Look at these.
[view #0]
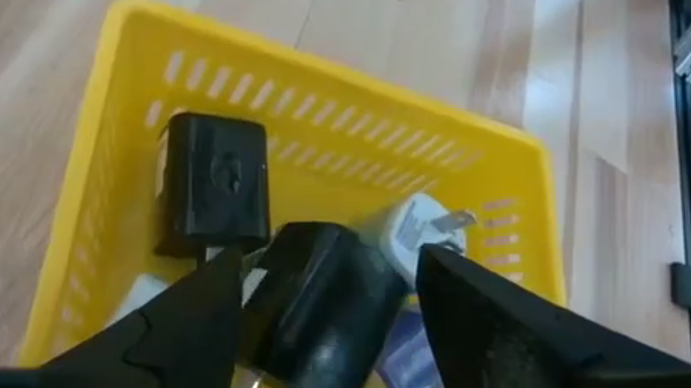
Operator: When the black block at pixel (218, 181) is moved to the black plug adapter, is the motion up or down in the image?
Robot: Down
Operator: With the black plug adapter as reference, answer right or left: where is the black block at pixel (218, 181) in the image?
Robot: Left
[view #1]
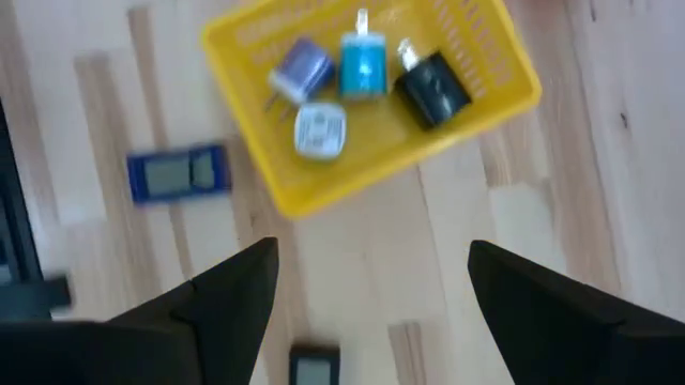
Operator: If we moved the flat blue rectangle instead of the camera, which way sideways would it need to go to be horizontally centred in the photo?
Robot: Right
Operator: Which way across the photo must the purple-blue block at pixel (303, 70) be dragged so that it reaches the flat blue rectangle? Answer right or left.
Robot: Left
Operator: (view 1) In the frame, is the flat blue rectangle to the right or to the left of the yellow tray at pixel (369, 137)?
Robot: Left
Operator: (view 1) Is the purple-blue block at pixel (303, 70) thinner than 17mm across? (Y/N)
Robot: N
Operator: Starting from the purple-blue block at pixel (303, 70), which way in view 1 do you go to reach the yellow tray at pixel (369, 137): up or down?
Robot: Down
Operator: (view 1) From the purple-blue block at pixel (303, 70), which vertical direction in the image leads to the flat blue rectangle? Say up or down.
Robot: Down
